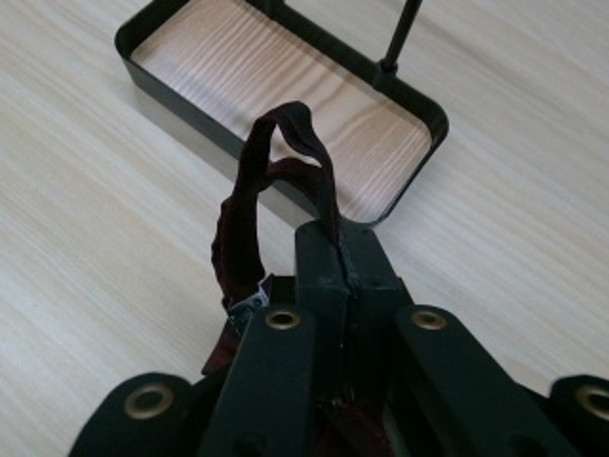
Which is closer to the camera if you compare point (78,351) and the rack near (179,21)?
It looks like point (78,351) is nearer.
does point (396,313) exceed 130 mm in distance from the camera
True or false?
False
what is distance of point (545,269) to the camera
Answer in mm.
264 mm, roughly.
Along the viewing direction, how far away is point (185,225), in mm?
That's 250 mm.
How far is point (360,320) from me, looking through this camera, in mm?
Around 80 mm.
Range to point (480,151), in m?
It's about 0.287 m away.
